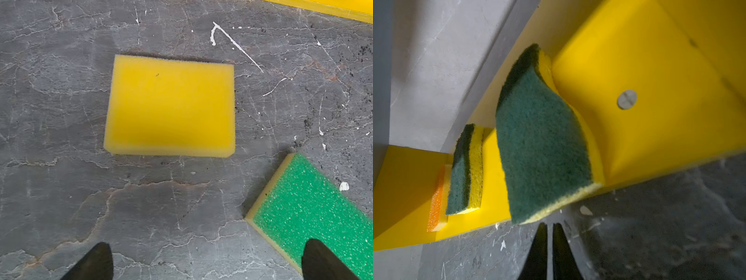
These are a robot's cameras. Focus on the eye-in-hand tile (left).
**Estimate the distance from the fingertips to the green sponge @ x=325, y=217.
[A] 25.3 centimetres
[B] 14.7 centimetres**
[B] 14.7 centimetres

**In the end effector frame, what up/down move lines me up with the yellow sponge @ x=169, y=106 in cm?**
up by 1.0 centimetres

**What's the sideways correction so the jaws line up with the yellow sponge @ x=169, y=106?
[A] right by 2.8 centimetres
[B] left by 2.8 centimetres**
[B] left by 2.8 centimetres

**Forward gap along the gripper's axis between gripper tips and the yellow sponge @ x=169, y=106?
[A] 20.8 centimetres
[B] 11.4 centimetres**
[B] 11.4 centimetres

